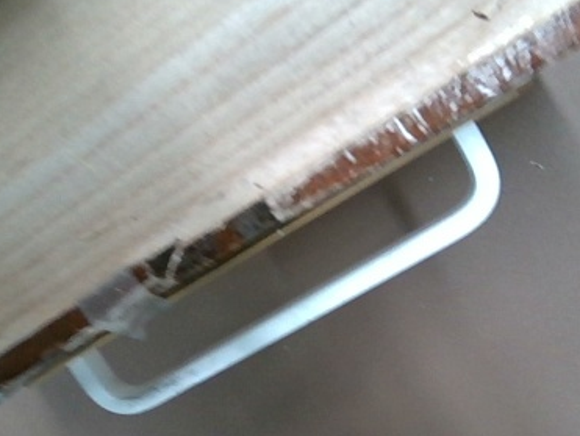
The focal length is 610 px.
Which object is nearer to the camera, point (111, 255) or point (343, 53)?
point (343, 53)

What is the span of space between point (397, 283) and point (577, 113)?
0.424 ft

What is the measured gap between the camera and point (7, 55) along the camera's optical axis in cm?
24.2

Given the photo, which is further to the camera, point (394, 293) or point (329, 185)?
point (394, 293)

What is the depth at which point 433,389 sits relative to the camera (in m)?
0.348

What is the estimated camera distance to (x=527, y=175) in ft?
1.087

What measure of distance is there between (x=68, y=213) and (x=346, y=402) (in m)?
0.202

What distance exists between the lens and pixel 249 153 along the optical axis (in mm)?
233

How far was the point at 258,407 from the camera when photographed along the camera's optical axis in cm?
36.8

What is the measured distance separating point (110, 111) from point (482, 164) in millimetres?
141

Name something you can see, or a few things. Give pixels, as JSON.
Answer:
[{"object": "handle", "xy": [308, 319]}]

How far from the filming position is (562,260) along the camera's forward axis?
13.05 inches

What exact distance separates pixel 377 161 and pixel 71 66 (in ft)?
0.463

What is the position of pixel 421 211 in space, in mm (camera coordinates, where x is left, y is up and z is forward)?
(-73, 3, 342)

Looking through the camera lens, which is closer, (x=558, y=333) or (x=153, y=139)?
(x=153, y=139)

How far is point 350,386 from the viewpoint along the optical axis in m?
0.357

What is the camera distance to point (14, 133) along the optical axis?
24.6 centimetres

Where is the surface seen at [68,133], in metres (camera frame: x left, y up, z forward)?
(0.089, 0.033, 0.243)
